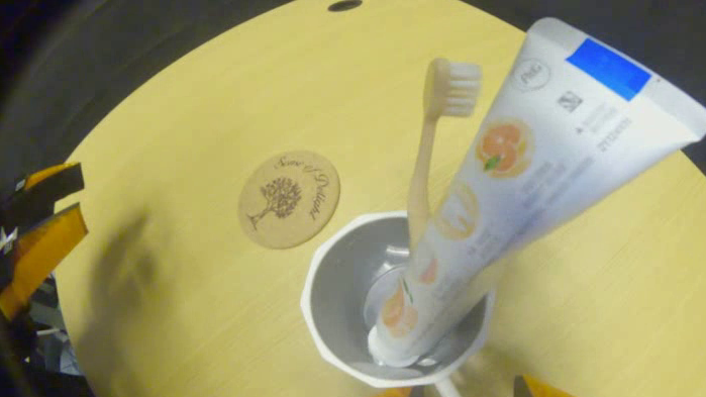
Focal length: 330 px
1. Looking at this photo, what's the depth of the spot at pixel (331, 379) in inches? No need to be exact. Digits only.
7
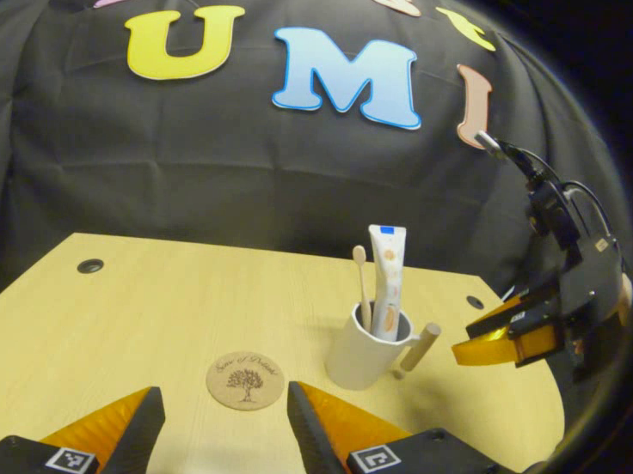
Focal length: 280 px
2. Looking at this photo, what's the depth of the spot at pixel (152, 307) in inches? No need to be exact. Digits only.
15
